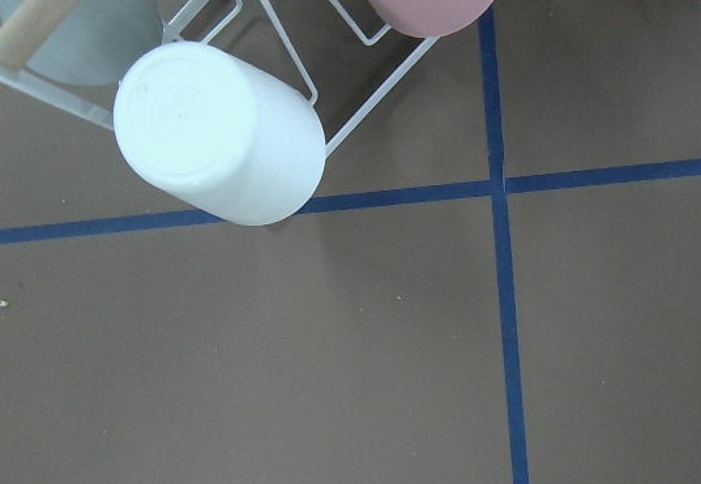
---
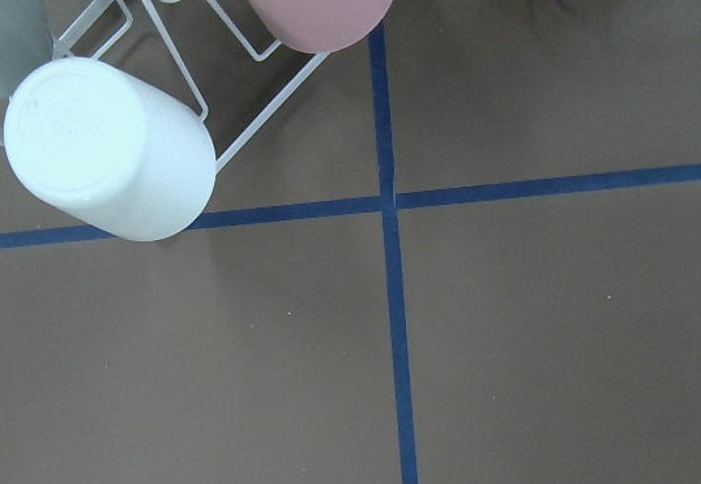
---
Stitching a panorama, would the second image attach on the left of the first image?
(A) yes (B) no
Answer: (B) no
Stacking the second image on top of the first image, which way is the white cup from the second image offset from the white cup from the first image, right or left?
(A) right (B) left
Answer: (B) left
